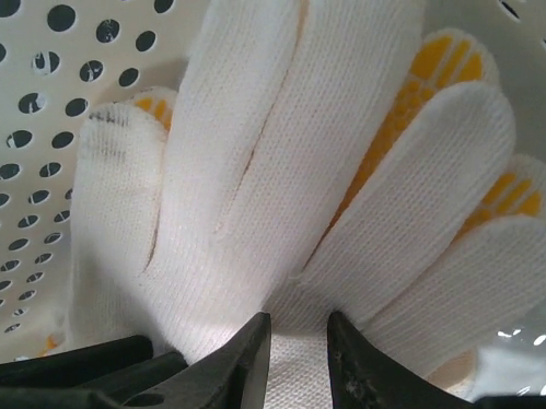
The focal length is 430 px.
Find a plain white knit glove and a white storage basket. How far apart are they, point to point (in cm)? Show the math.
Plain white knit glove: at (200, 228), depth ~ 14.2 cm
White storage basket: at (37, 59), depth ~ 13.9 cm
Difference across the image ~ 7.7 cm
Depth difference = 14.2 - 13.9 = 0.3 cm
Total distance = sqrt(difference across the image**2 + depth difference**2) = sqrt(7.7**2 + 0.3**2) = 7.7 cm
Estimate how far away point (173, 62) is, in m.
0.160
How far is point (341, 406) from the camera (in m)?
0.105
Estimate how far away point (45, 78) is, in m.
0.145
